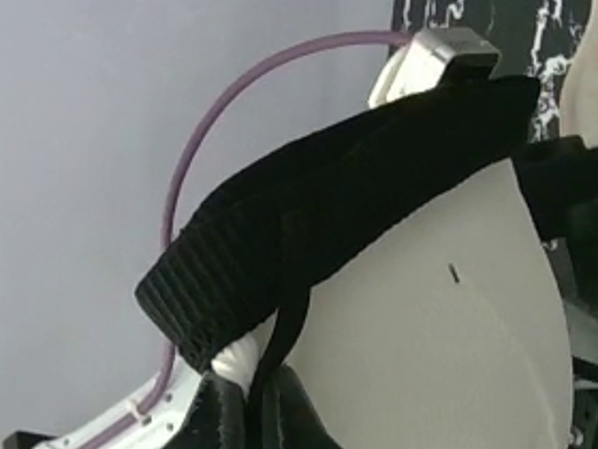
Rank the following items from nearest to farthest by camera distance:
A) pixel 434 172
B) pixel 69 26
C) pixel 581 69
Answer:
pixel 434 172
pixel 581 69
pixel 69 26

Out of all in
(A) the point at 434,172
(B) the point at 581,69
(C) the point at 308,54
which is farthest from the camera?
(C) the point at 308,54

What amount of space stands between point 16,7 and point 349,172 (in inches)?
25.32

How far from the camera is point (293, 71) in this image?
0.832 metres

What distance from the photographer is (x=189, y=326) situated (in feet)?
0.451

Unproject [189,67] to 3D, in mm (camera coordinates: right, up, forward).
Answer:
(-105, 148, 795)

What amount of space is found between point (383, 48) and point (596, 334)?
0.563m

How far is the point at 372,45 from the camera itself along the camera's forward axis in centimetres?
84.0

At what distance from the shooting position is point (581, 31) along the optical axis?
0.579 m

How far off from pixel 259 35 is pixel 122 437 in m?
0.423

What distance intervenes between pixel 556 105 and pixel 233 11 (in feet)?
1.072

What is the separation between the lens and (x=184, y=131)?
0.819 m

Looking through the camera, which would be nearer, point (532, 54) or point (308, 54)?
point (532, 54)

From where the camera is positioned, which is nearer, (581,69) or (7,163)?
(581,69)

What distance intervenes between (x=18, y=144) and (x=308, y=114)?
11.22 inches

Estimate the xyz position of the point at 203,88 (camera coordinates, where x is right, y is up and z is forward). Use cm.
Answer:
(-9.2, 13.0, 80.9)

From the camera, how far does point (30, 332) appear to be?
846 millimetres

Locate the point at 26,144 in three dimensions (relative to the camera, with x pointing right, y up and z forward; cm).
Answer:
(-25.3, 7.4, 77.0)

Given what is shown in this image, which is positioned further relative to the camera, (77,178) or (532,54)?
(77,178)

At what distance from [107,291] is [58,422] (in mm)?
167

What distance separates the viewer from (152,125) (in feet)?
2.641

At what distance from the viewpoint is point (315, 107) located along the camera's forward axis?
2.801ft

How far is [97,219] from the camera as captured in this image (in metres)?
0.823
